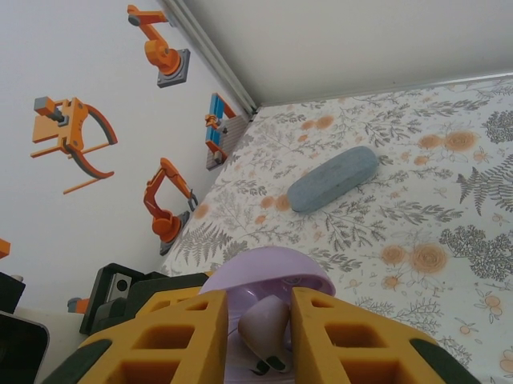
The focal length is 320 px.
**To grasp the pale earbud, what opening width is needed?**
Somewhere near 1.3 cm.

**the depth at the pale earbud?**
9.1 cm or so.

